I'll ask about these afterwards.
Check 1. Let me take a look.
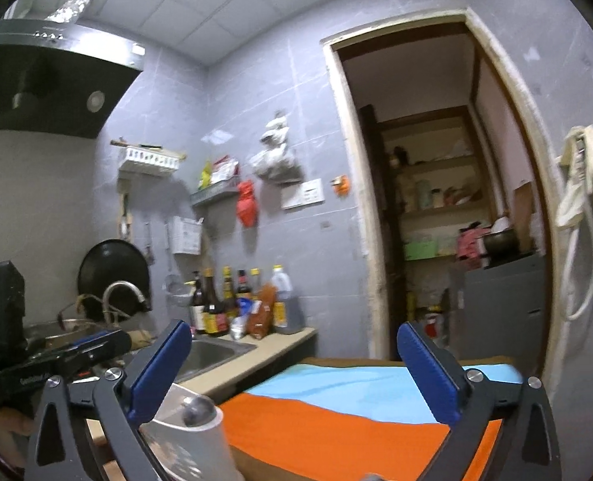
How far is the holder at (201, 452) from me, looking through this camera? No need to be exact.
0.16 m
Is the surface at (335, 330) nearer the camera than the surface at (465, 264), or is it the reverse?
the surface at (335, 330)
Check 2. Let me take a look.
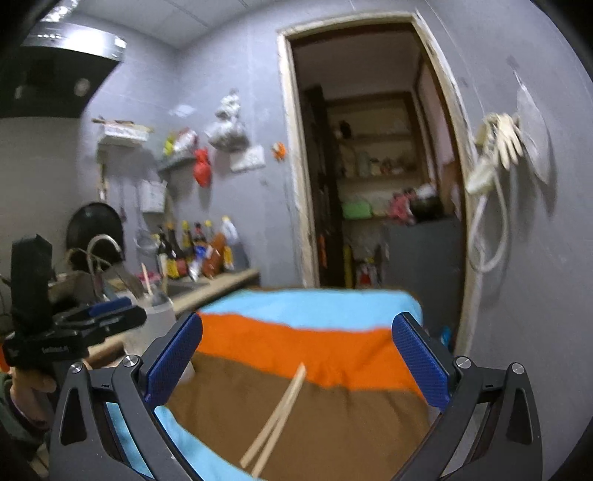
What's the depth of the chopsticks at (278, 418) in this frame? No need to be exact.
0.21 m
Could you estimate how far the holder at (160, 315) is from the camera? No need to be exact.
0.27 m
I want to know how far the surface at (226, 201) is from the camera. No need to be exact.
1.03 m
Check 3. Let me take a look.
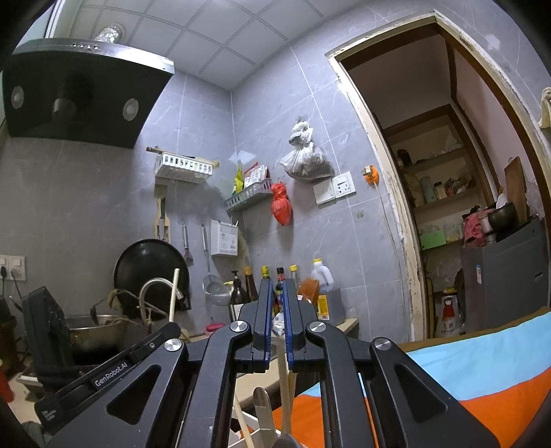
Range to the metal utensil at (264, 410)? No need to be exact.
0.11 m
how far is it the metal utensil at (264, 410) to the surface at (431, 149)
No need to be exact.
2.25 m
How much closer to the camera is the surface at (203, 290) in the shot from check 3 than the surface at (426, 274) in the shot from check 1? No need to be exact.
0.94 m
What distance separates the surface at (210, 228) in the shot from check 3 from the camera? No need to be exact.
0.98 m
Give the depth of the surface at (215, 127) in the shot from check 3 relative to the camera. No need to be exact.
1.16 m
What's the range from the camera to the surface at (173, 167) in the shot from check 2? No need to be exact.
1.08 m
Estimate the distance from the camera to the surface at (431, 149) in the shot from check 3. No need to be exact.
1.50 m
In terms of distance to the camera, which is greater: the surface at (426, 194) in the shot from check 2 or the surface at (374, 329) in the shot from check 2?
the surface at (426, 194) in the shot from check 2
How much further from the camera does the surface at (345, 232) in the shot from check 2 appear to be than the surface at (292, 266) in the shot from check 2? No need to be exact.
1.13 m
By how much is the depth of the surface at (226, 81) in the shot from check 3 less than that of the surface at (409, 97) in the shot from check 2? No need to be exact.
0.34 m
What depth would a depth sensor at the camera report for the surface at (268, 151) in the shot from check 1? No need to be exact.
0.91 m
